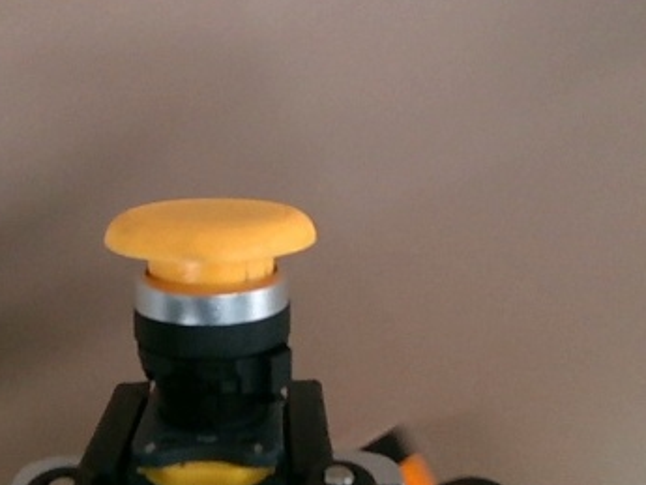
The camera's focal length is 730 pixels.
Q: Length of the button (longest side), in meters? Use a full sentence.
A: The estimate for the length of the button is 0.039 m.
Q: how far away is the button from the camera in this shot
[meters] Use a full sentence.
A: The depth of the button is 0.131 m.
